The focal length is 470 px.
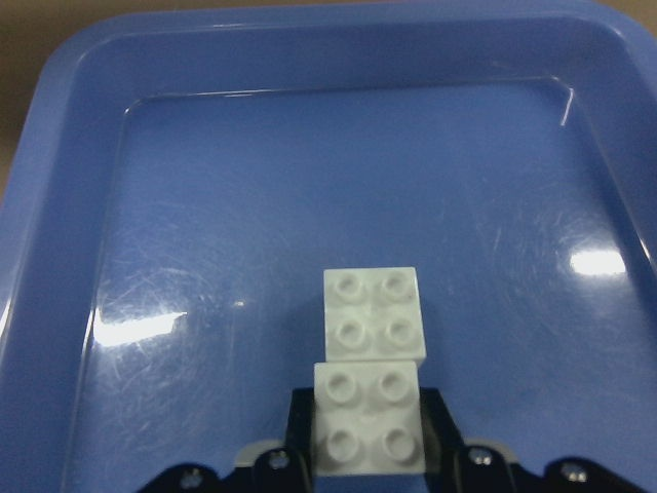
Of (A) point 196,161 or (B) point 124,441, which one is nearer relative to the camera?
(B) point 124,441

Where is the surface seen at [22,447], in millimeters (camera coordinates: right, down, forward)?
(-94, 62, 142)

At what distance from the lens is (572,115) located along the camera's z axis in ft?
0.742

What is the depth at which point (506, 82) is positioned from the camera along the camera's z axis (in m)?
0.237

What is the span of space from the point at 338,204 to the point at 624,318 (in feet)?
0.388

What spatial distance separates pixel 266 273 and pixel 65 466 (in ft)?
0.300

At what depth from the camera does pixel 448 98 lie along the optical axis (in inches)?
9.13

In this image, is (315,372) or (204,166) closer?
(315,372)

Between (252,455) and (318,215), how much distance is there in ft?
0.352

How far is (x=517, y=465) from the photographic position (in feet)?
0.351

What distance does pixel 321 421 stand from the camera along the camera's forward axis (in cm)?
13.7

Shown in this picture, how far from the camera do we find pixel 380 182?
8.16 inches

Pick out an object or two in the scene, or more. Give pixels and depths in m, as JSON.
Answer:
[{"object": "blue tray", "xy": [205, 205], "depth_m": 0.201}]

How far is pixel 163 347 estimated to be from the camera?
0.171 meters

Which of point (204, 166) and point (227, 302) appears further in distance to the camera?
point (204, 166)

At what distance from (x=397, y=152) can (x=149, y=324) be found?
0.416ft

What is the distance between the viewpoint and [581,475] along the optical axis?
4.03 inches

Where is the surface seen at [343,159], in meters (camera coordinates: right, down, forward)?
(0.004, -0.038, 0.213)
